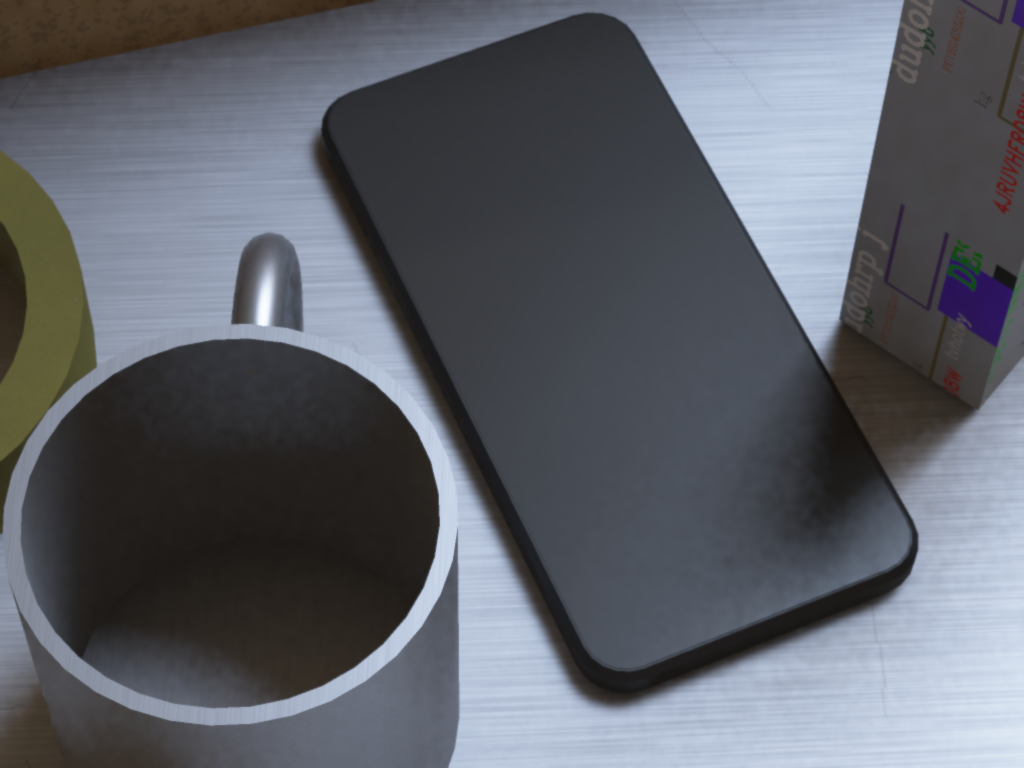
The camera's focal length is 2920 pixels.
### what depth is the mug at (x=240, y=551) at
around 57.0 centimeters

### Estimate the distance from the camera to the phone at (x=616, y=352).
around 59.0 centimeters

### I need to know: is point (x=176, y=195) over 40 centimeters from the camera? Yes or no?
yes

### How far does the mug at (x=240, y=551) sit from the phone at (x=616, y=352)?
around 8.6 centimeters

### Please report the distance between the lens and point (x=335, y=463).
around 54.0 centimeters

### Depth of point (x=219, y=468) from the viewer?
around 54.7 centimeters

### Give the depth of point (x=421, y=570) relative to the camera.
around 54.4 centimeters

